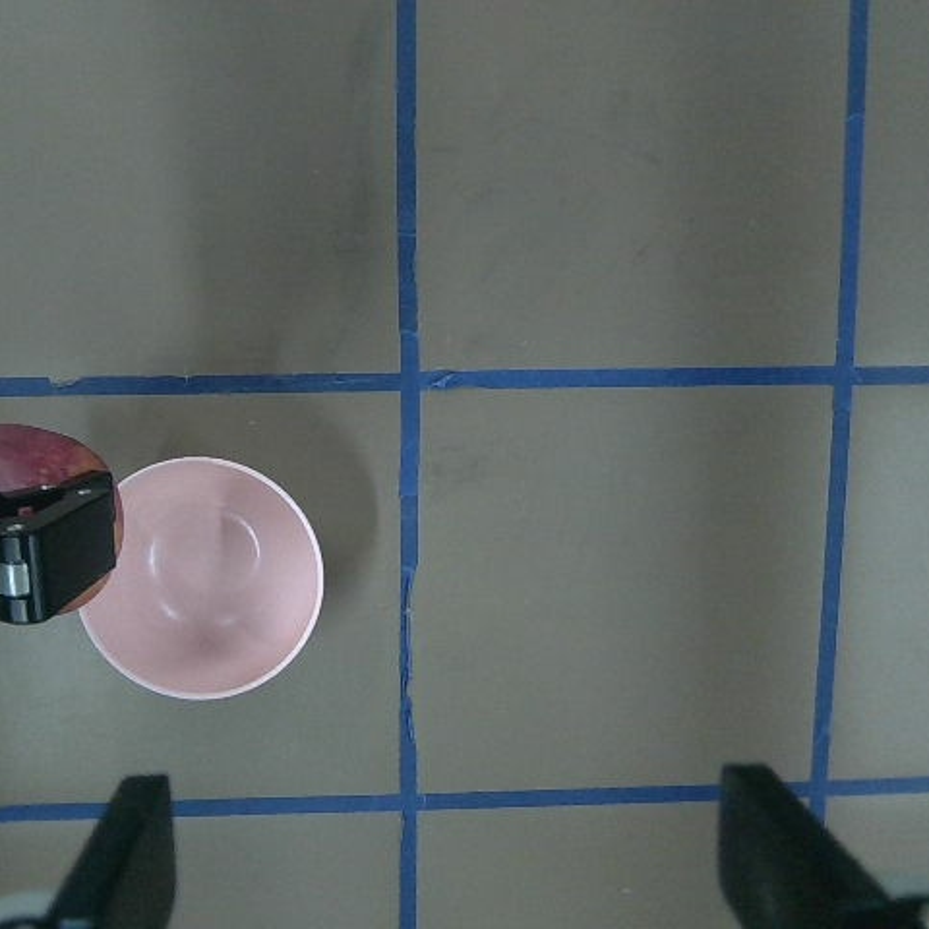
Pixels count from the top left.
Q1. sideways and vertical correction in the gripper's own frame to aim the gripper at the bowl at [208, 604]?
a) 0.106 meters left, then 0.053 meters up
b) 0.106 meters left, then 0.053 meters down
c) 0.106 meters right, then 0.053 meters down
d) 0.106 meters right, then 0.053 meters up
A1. b

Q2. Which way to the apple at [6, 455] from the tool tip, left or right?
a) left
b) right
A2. a

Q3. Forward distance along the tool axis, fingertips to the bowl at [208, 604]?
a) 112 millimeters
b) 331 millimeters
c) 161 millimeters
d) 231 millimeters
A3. b

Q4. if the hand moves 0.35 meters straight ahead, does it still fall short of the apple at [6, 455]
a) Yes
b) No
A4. b

